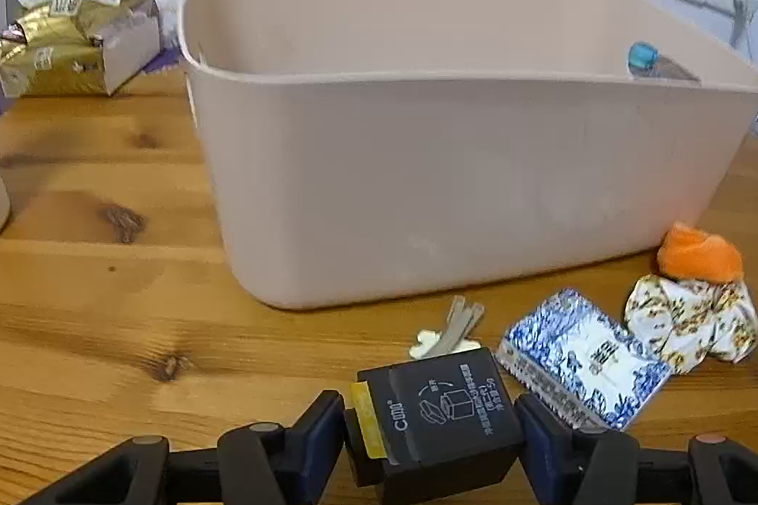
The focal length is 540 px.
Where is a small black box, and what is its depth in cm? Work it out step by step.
Location: (437, 426)
Endpoints: (349, 446), (514, 410)
Apparent size = √((514 - 349)² + (446 - 410)²) = 169 px
Real size ≈ 4.1 cm
Depth = focal length × real size / apparent size = 540 × 4.1 / 169 = 13.1 cm
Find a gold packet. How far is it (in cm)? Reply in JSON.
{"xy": [62, 47], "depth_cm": 32.6}
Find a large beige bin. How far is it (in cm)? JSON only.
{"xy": [466, 130], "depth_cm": 17.5}
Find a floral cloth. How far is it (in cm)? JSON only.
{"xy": [694, 314], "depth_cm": 23.9}
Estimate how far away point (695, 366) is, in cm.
24.0
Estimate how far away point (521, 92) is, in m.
0.169
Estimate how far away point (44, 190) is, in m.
0.268
